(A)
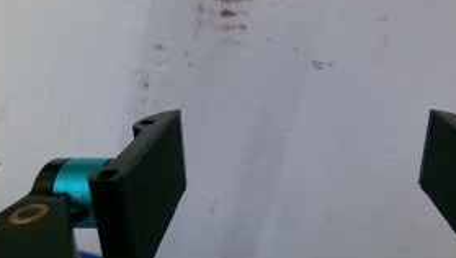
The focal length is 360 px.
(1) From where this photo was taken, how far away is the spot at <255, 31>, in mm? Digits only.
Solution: 274
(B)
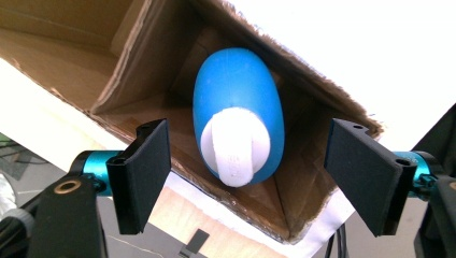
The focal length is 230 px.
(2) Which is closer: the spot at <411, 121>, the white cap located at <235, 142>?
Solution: white cap located at <235, 142>
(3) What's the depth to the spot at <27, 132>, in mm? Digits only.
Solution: 354
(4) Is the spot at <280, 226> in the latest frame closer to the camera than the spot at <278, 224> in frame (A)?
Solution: yes
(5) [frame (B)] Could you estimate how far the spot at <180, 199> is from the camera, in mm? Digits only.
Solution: 356
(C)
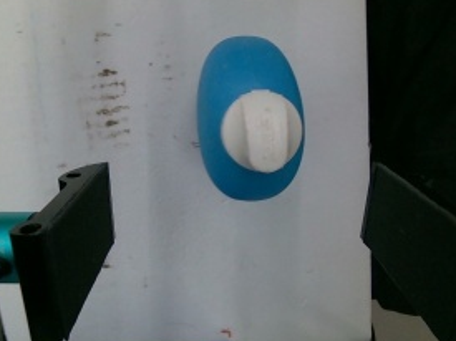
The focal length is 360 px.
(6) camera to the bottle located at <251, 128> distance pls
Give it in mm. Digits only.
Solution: 138
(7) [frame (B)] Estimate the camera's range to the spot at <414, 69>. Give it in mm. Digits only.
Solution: 272
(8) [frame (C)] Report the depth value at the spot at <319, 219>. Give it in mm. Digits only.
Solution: 352
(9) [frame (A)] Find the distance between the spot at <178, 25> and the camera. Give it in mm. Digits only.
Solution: 285
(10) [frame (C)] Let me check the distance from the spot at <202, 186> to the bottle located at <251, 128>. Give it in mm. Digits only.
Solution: 205
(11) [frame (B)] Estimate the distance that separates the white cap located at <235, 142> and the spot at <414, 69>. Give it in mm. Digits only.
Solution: 287
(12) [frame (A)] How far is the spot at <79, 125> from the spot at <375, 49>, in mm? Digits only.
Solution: 247
